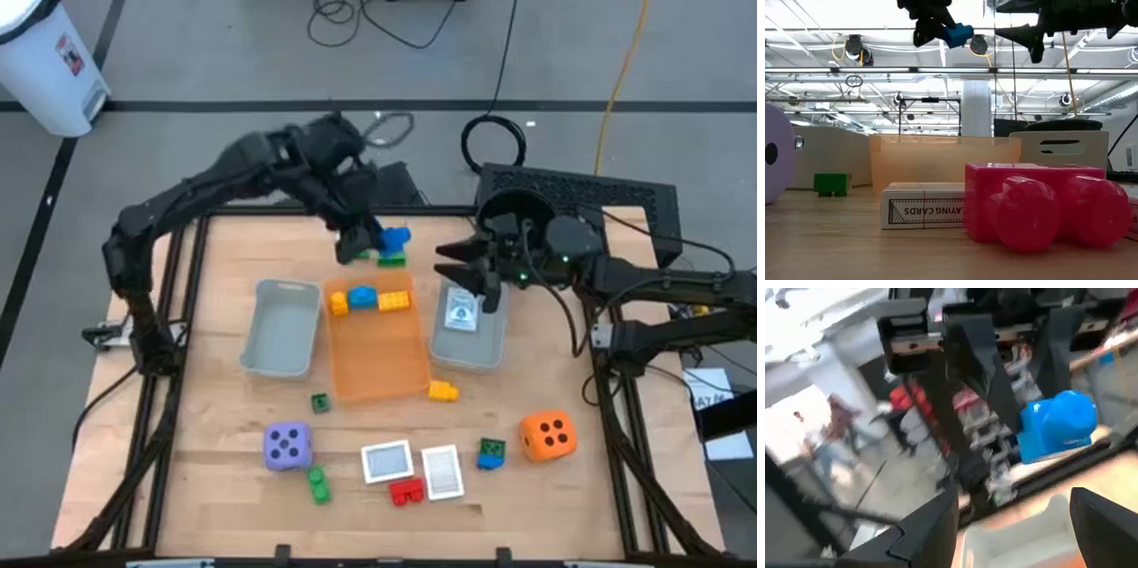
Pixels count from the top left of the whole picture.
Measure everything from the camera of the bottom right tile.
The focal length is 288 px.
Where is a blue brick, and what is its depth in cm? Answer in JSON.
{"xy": [1057, 424], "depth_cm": 15.4}
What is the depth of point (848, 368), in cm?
435.1
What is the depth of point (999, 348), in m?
0.229
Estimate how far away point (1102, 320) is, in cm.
23.0
